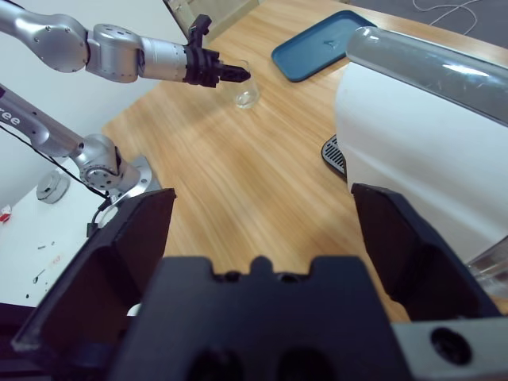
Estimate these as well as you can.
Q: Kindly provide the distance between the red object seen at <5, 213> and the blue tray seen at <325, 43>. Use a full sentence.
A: The blue tray seen at <325, 43> lies at a distance from the red object seen at <5, 213> of about 112.9 centimetres.
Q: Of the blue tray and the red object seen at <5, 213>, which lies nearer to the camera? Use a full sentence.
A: Of the two, the blue tray and the red object seen at <5, 213>, the one nearest the camera is the blue tray.
